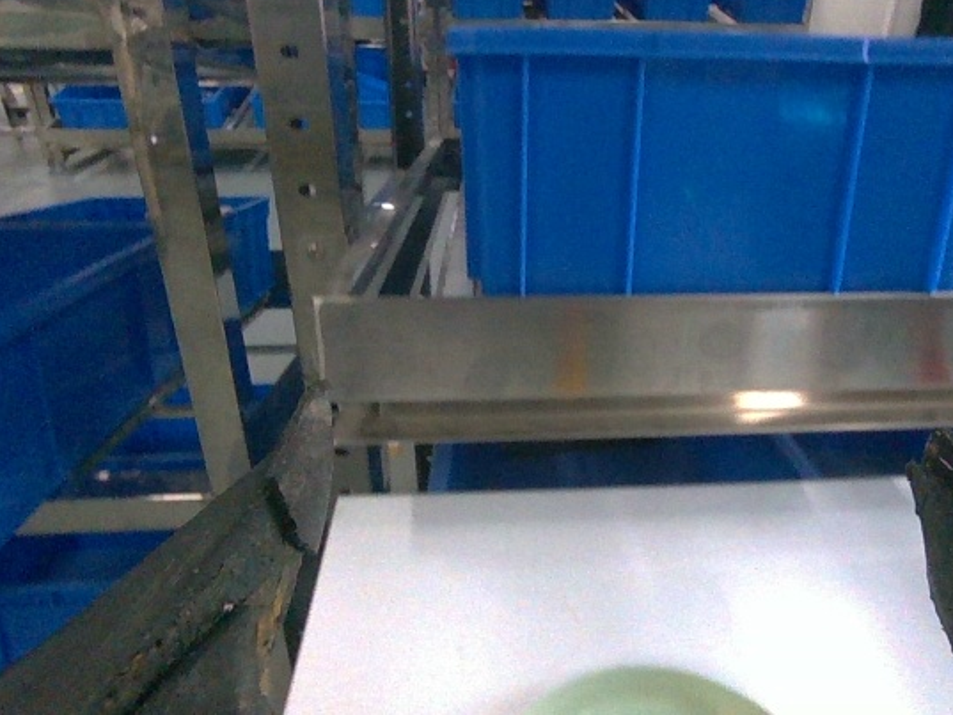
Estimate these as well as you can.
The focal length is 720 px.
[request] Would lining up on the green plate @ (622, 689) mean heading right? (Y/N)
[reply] Y.
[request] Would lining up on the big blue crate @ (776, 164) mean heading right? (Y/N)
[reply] Y.
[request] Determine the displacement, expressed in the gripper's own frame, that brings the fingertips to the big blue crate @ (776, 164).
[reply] Right: 127 mm / down: 74 mm / forward: 334 mm.
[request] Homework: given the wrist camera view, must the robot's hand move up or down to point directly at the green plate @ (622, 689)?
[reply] Down.
